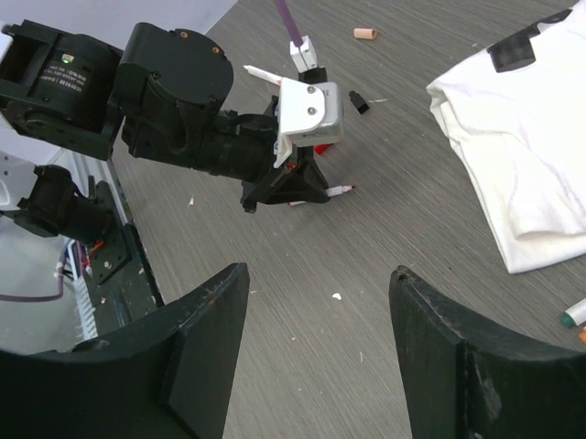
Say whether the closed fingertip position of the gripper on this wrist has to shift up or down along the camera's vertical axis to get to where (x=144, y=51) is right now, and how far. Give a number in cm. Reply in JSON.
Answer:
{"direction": "up", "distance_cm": 12.4}

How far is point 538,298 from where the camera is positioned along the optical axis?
11.94 inches

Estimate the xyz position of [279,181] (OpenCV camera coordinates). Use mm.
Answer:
(-11, -34, 358)

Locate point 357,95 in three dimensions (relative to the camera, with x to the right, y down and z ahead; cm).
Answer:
(8.0, -15.2, 48.1)

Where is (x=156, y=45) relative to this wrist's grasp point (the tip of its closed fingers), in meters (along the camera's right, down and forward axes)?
(-0.094, -0.130, 0.108)

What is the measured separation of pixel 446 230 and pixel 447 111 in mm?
122

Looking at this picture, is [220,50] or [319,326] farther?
[319,326]

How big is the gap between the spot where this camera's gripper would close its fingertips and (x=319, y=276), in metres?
0.275

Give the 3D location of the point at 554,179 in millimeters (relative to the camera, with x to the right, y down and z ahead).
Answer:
(212, -33, 304)

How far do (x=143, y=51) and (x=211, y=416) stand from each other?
22.7 centimetres

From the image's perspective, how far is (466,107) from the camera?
0.367m

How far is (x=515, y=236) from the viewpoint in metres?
0.315

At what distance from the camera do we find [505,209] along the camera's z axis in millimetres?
327

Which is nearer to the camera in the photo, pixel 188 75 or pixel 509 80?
pixel 188 75

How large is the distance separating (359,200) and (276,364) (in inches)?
7.58

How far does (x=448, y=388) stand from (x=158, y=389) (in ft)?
0.182

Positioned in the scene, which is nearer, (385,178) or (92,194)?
(385,178)

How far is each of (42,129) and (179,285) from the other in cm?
27.1

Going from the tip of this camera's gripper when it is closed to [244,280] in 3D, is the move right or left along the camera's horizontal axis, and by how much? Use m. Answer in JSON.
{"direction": "left", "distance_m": 0.026}

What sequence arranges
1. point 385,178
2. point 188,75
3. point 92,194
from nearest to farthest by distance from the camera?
point 188,75, point 385,178, point 92,194

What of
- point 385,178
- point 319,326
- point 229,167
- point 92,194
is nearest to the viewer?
point 229,167

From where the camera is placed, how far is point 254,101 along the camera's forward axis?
596mm

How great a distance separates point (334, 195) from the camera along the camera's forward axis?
45.1 centimetres

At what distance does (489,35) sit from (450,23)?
0.180 feet

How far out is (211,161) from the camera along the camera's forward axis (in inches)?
13.50

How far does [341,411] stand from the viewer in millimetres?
351

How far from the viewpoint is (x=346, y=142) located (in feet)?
1.555
